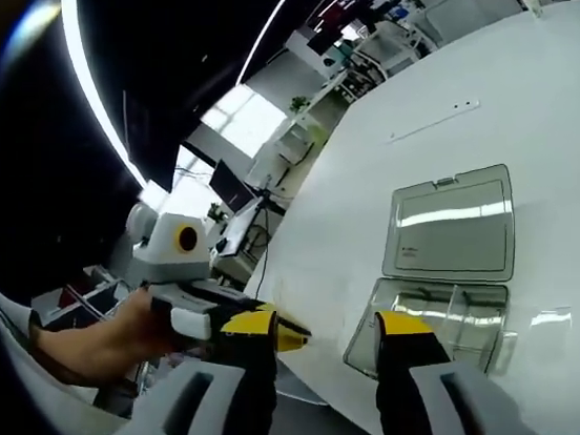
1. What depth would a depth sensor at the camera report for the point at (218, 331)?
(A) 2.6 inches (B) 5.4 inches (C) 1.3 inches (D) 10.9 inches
(B) 5.4 inches
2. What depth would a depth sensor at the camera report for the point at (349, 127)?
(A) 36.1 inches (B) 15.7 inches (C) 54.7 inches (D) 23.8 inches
(A) 36.1 inches
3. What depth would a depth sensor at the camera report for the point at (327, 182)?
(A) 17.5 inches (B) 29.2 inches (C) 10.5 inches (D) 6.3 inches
(B) 29.2 inches
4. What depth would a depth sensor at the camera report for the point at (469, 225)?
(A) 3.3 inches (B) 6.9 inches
(B) 6.9 inches
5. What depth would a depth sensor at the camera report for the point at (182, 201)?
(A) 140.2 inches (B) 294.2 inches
(A) 140.2 inches
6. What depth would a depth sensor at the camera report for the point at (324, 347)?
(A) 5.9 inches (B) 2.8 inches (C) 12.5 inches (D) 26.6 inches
(C) 12.5 inches
